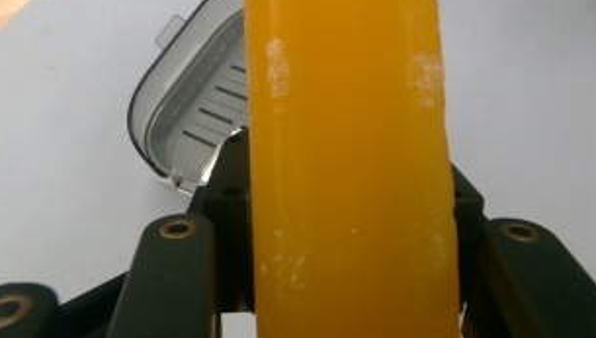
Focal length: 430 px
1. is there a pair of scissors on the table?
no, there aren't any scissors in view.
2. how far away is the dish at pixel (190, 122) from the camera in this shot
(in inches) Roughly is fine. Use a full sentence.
In camera coordinates, the dish at pixel (190, 122) has a depth of 10 in.
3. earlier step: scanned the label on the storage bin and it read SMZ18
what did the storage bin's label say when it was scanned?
SMZ18
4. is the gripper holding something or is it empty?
holding something
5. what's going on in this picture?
a black gripper is holding a smooth orange block up close to the camera, with a clear and grey slotted container on the pale surface behind it.
